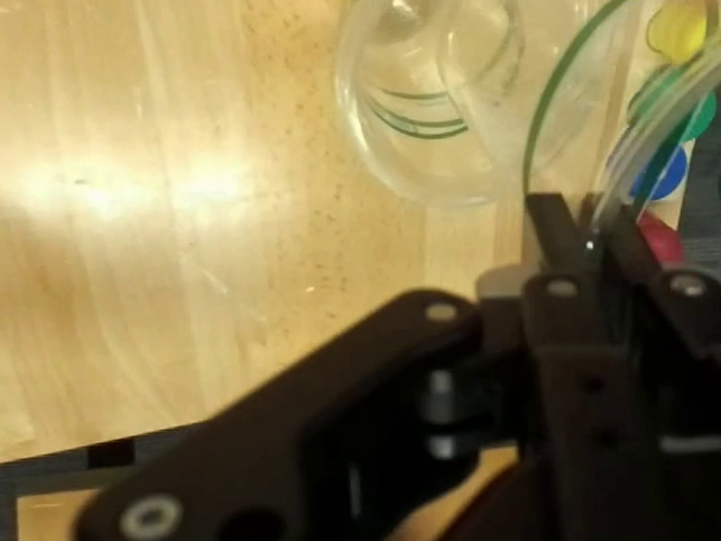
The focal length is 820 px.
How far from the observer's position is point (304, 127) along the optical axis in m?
0.40

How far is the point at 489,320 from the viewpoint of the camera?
126mm

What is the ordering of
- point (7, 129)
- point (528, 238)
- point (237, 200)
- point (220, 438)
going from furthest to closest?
point (237, 200)
point (7, 129)
point (528, 238)
point (220, 438)

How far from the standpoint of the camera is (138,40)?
1.179ft

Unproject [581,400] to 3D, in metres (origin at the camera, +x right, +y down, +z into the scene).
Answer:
(0.025, 0.015, 0.092)

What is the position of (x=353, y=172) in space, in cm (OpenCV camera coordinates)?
(-0.3, -5.0, 42.1)

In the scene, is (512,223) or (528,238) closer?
(528,238)

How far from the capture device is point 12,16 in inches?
13.51

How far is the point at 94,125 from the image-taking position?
1.232 ft

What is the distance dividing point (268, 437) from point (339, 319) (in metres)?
0.38

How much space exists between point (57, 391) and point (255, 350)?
0.10 meters

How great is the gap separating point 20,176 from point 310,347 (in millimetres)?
176

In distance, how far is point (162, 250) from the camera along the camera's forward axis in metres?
0.42

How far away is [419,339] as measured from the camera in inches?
4.42

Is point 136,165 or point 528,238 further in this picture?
point 136,165

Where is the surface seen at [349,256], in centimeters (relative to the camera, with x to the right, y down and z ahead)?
(-0.5, -0.8, 44.9)

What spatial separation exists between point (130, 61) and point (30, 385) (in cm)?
18.2

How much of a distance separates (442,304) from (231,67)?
0.28m

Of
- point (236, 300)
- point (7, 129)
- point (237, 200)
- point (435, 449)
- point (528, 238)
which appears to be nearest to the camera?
point (435, 449)

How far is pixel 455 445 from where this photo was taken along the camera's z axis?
124 millimetres

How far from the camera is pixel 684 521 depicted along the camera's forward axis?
0.07m

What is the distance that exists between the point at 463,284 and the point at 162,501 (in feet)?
1.32

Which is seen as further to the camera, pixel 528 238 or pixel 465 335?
pixel 528 238
